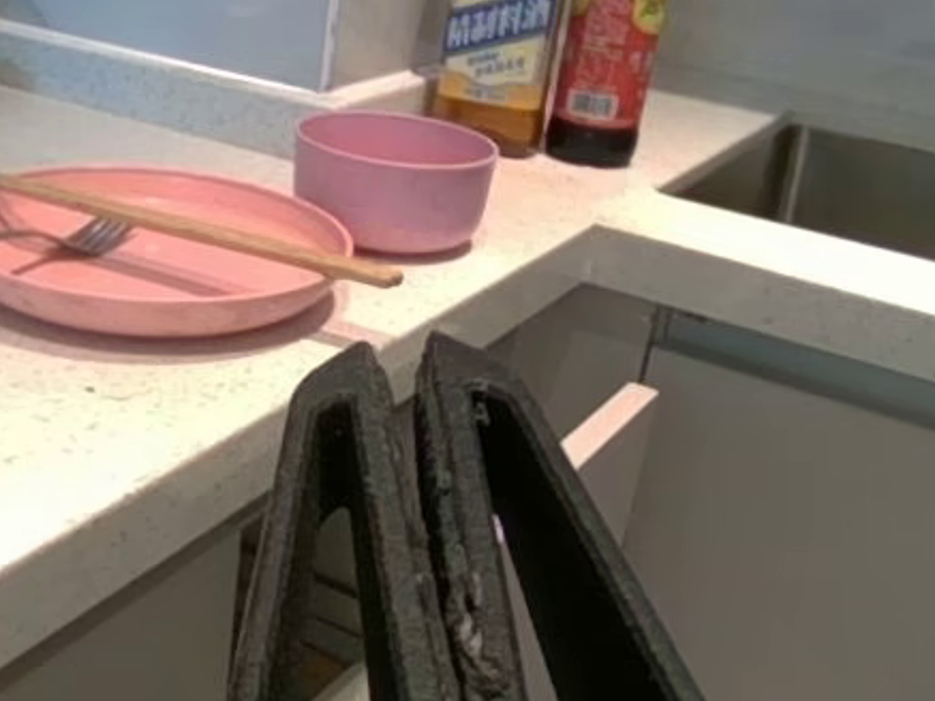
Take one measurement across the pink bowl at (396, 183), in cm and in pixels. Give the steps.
True span ~ 10.3 cm
Edges: (297, 174), (486, 192)
Span in pixels = sqrt((486 - 297)**2 + (192 - 174)**2) = 190 px
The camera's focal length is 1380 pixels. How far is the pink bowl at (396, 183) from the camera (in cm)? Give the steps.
Distance from the camera = focal length * true span / span in pixels = 1380 * 10.3 / 190 = 74.8 cm
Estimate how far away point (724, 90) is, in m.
1.27
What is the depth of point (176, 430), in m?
0.53
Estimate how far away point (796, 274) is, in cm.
80.2
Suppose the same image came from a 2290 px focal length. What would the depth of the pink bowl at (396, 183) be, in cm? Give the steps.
Distance from the camera = focal length * true span / span in pixels = 2290 * 10.3 / 190 = 124.1 cm
